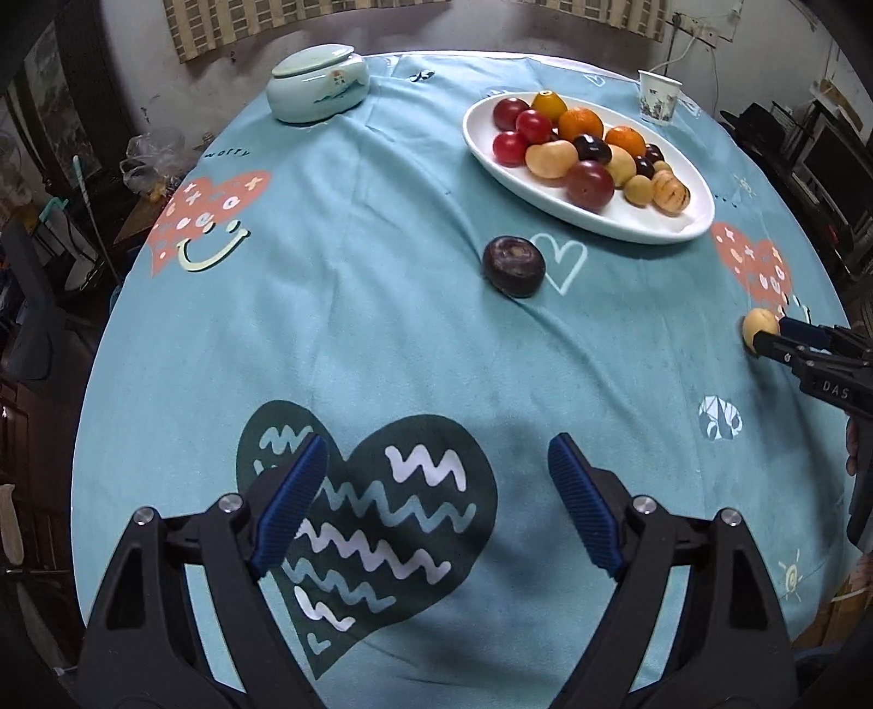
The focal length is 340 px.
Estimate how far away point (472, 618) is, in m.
0.121
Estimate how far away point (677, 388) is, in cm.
17.6
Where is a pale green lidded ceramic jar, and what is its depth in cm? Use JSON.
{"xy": [318, 82], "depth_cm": 27.9}
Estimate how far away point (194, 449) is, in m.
0.159
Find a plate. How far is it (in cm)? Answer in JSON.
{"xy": [611, 224], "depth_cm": 19.0}
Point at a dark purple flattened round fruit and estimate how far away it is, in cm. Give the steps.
Pixel: (513, 266)
Edge pixels: (483, 251), (542, 280)
Size in pixels = √((542 - 483)² + (280 - 251)²) = 66 px
Actual size ≈ 4.1 cm
Distance = focal length × actual size / size in pixels = 340 × 4.1 / 66 = 21.1 cm
